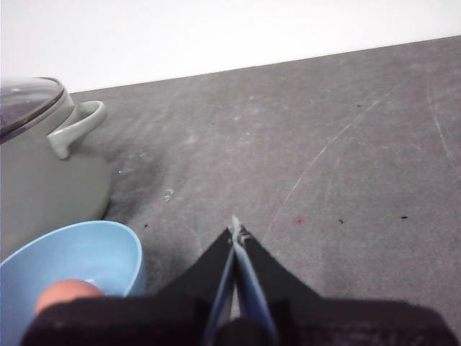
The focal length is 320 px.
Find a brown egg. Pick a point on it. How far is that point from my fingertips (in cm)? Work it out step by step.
Where the fingertips would meet: pixel (236, 234), depth: about 13.4 cm
Brown egg: pixel (68, 290), depth: about 23.7 cm
Ahead = object depth - fingertip depth = 23.7 - 13.4 = 10.3 cm
Right of the fingertips: about -12.2 cm
Down from the fingertips: about 6.0 cm
Distance = sqrt(ahead^2 + right^2 + down^2) = sqrt(10.3^2 + (-12.2)^2 + 6.0^2) = 17.1 cm
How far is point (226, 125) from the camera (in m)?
0.518
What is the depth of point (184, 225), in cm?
33.5
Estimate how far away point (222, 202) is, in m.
0.354
